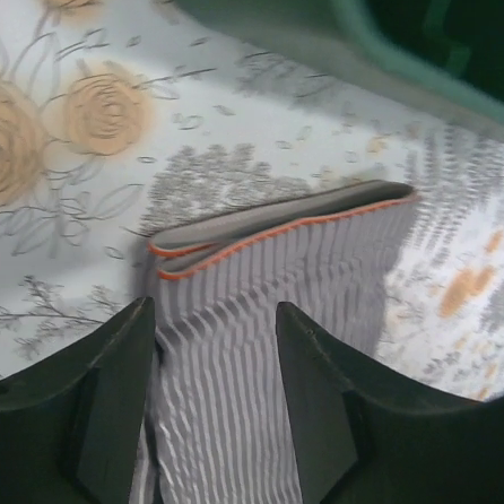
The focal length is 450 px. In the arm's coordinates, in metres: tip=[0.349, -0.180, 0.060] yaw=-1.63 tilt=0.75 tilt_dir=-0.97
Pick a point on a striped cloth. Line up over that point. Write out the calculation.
Striped cloth: at (218, 410)
Going straight down, the gripper lands at: (164, 272)
Error right in the image ≈ 0.029 m
Error up in the image ≈ -0.092 m
Image right, in the arm's axes = (cos(yaw), sin(yaw)) = (cos(-1.63), sin(-1.63)) = (-0.059, -0.998)
Image up, in the arm's axes = (-sin(yaw), cos(yaw)) = (0.998, -0.059)
Move = error right × image right + error up × image up = 0.029 × (-0.059, -0.998) + (-0.092) × (0.998, -0.059) = (-0.094, -0.024) m
Goal = tip + move = (0.349, -0.180) + (-0.094, -0.024) = (0.255, -0.204) m
Distance to move = √((-0.094)² + (-0.024)²) = 0.097 m
Lined up to begin with (within 0.02 m)? 0.097 ≥ 0.02, so no
